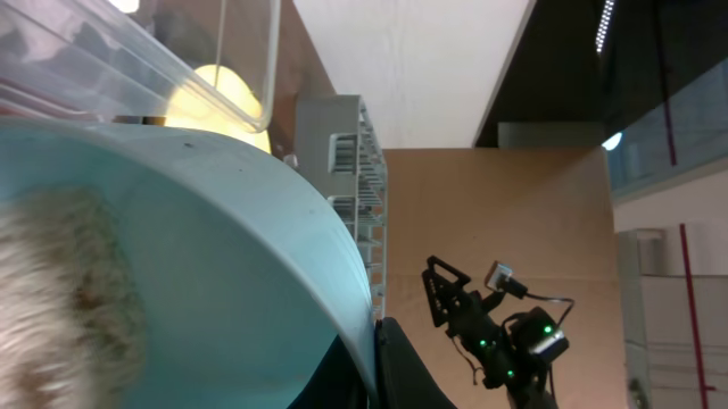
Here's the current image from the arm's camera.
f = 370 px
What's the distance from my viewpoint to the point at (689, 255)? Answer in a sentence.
The distance between the camera and the point at (689, 255) comes out to 224.5 cm.
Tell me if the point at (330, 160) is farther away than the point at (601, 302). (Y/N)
N
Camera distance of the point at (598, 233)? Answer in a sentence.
Along the camera's viewing axis, the point at (598, 233) is 107.1 cm out.
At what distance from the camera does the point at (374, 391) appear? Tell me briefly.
The point at (374, 391) sits 6.4 cm from the camera.
